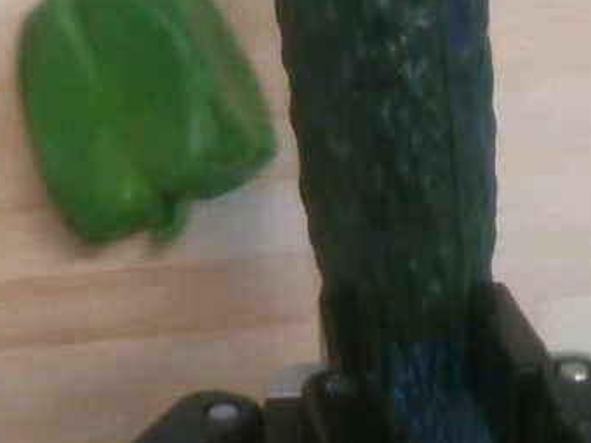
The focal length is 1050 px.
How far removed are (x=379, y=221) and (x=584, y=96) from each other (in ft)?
0.63

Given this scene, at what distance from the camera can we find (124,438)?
1.182 feet

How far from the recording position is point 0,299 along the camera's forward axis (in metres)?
0.36

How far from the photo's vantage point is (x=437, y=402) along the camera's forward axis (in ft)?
0.59

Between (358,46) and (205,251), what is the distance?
0.20 m

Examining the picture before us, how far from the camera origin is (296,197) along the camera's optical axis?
354mm

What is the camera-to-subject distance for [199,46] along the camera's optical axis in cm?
29.9

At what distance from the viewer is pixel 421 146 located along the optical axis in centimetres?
16.8

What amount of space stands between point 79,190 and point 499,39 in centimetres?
14.7

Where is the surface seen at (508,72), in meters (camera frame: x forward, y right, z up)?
(0.347, 0.069, 0.049)

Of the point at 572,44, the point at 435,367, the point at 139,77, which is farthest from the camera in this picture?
the point at 572,44

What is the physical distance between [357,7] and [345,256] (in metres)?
0.04

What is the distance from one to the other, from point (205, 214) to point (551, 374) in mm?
224

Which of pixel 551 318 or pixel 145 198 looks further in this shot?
pixel 551 318

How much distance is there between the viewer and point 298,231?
1.163 feet

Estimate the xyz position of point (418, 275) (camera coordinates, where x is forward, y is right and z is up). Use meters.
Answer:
(0.175, 0.020, -0.009)

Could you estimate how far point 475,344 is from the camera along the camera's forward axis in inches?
6.91

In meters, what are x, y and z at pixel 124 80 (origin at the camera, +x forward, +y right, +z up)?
(0.297, -0.049, 0.040)

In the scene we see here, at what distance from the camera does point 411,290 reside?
0.576ft

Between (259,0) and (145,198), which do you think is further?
(259,0)

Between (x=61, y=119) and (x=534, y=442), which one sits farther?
(x=61, y=119)

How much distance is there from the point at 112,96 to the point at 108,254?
0.08 metres

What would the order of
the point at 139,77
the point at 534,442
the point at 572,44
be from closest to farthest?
the point at 534,442, the point at 139,77, the point at 572,44
